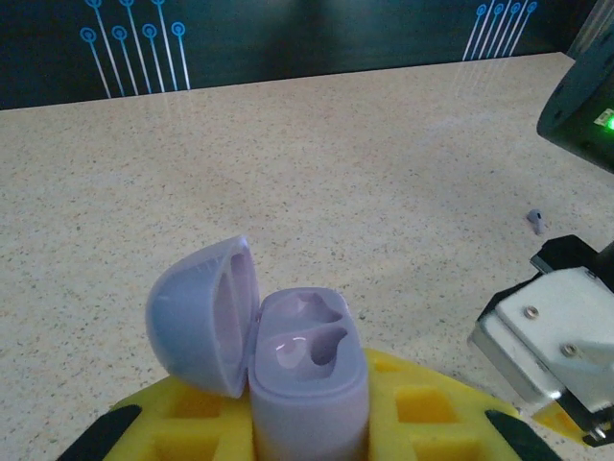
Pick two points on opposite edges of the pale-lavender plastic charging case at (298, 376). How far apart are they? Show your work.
Real size ~ 4.4 cm
Edges: (178, 262), (365, 439)
Size in the image = sqrt((365 - 178)**2 + (439 - 262)**2) = 257 px
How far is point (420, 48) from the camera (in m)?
0.648
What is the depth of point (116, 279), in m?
0.339
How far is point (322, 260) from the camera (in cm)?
36.9
